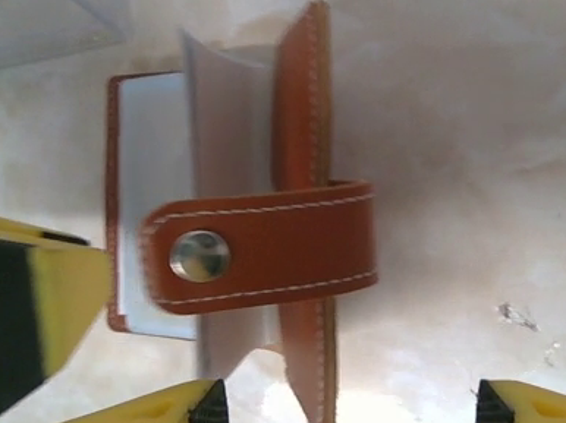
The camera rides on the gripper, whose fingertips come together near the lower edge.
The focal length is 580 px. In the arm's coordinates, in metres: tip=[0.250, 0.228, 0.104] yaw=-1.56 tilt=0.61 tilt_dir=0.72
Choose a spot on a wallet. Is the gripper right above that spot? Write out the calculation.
Wallet: pixel (236, 242)
Spot straight below the gripper: (478, 301)
Gap right in the image ~ -0.039 m
Gap up in the image ~ 0.023 m
Image right, in the arm's axes = (cos(yaw), sin(yaw)) = (cos(-1.56), sin(-1.56)) = (0.011, -1.000)
Image up, in the arm's axes = (-sin(yaw), cos(yaw)) = (1.000, 0.011)
Move = gap right * image right + gap up * image up = -0.039 * (0.011, -1.000) + 0.023 * (1.000, 0.011) = (0.023, 0.039) m
New position = tip + move = (0.250, 0.228) + (0.023, 0.039) = (0.273, 0.267) m
Length of the move = sqrt(0.023**2 + 0.039**2) = 0.045 m
Lined up (within 0.02 m)? 0.045 >= 0.02, so no
